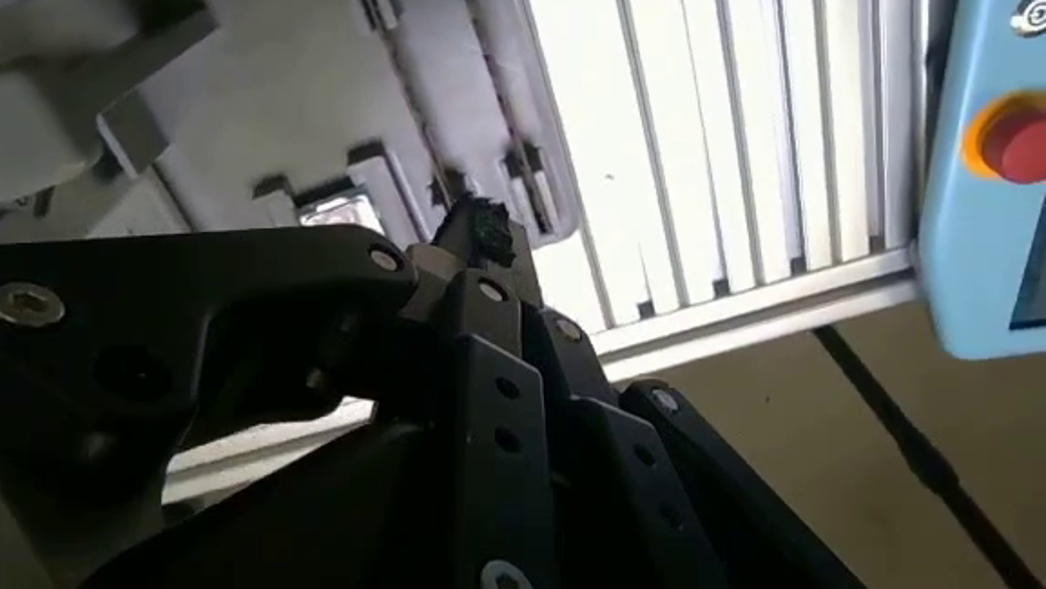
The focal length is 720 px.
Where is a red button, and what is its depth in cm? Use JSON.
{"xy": [1016, 136], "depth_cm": 27.8}
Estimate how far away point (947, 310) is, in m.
0.342
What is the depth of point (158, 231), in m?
0.304
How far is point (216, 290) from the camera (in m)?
0.085
